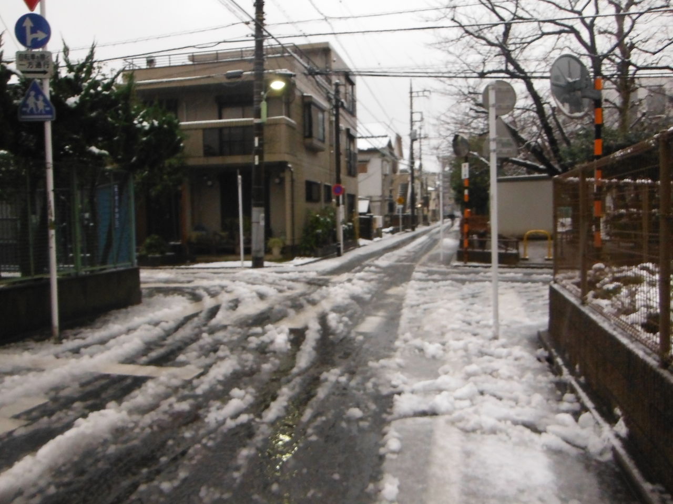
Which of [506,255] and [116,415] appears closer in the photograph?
[116,415]

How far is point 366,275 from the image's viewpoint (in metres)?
14.6

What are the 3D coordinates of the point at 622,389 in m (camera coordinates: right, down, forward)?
(1.92, 0.93, 3.78)

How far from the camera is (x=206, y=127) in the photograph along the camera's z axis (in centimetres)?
2159

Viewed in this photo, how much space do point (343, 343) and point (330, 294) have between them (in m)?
4.09

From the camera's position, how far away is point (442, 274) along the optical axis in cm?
1452

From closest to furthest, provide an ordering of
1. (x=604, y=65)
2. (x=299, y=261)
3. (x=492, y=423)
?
1. (x=492, y=423)
2. (x=604, y=65)
3. (x=299, y=261)

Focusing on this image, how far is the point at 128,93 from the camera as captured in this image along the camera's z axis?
9531 mm

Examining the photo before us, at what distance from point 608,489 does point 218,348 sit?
15.3ft

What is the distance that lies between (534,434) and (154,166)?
919 centimetres

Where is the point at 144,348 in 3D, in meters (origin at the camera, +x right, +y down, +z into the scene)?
(-2.35, 1.19, 6.88)

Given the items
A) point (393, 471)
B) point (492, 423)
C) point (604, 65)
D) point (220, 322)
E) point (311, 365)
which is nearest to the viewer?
point (393, 471)

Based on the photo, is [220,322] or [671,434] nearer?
[671,434]

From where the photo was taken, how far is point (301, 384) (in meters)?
5.44

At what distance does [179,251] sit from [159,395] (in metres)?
16.2

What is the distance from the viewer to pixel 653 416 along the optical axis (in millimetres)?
3184

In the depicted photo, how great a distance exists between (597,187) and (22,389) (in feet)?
18.3

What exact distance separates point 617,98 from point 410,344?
17.2 metres

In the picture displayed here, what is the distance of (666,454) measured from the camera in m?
3.00

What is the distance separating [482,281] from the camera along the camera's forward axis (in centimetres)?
1302

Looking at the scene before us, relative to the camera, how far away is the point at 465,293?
1102cm

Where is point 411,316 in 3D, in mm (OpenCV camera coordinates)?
(1179, 1015, 8781)

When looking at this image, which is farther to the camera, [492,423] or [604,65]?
[604,65]
